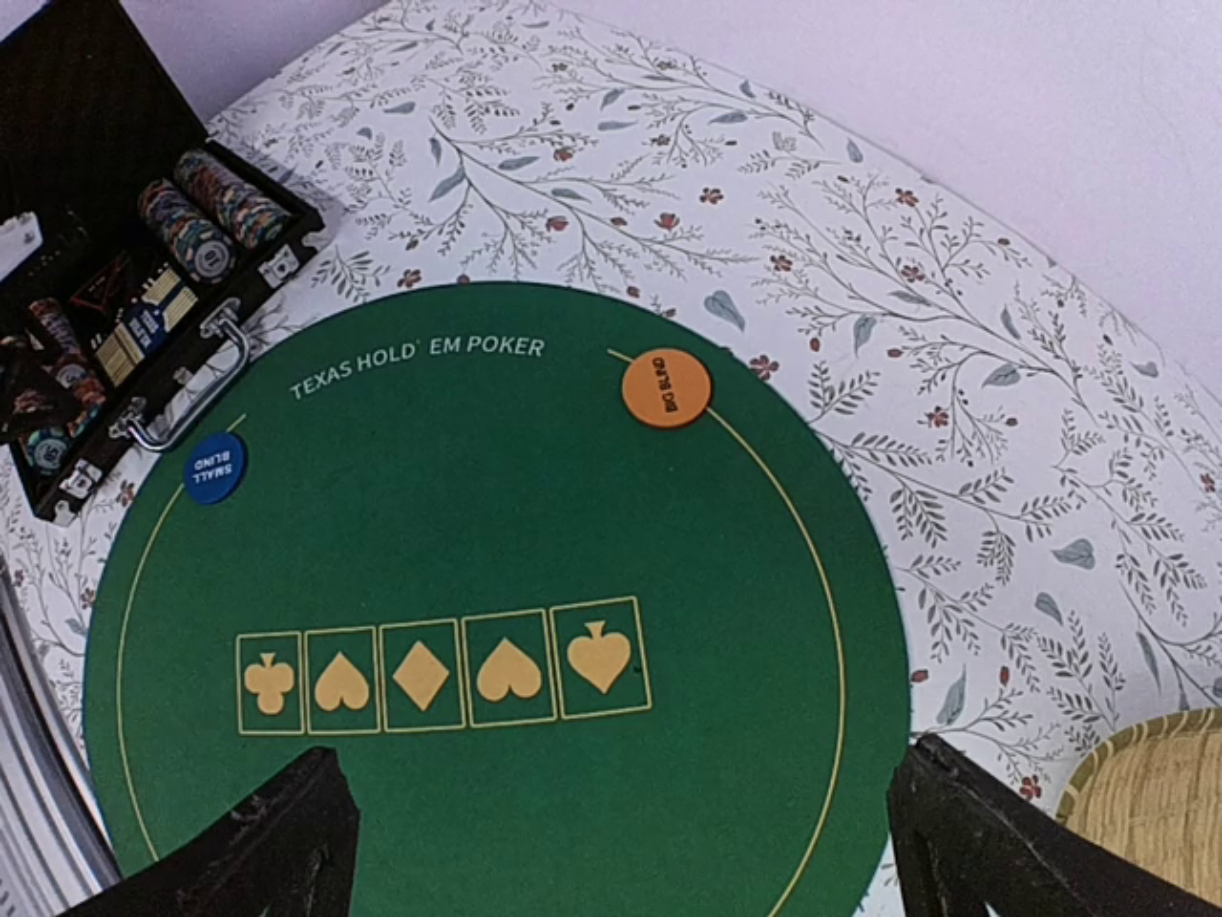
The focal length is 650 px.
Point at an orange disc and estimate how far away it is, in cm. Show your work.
Pixel: (669, 386)
Edge pixels: (623, 388), (711, 388)
Size in pixels = 711 − 623 = 88 px
Real size ≈ 4.8 cm
Depth = focal length × real size ÷ size in pixels = 650 × 4.8 ÷ 88 = 35.5 cm
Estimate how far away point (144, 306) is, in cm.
38.8
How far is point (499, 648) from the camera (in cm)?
30.6
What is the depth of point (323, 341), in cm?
39.1
